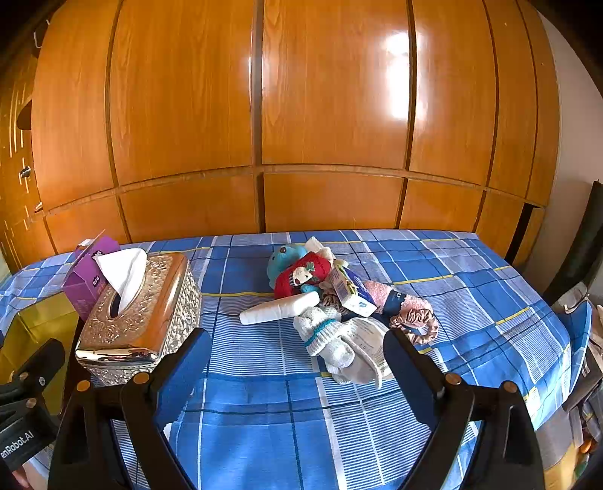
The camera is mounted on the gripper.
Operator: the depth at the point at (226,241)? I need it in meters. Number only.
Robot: 0.516
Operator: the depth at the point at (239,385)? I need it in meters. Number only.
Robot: 0.235
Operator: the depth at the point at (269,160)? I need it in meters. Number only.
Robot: 0.493
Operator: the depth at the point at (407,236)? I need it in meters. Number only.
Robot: 0.573
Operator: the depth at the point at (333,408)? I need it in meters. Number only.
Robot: 0.216
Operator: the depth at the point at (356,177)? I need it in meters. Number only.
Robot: 0.542
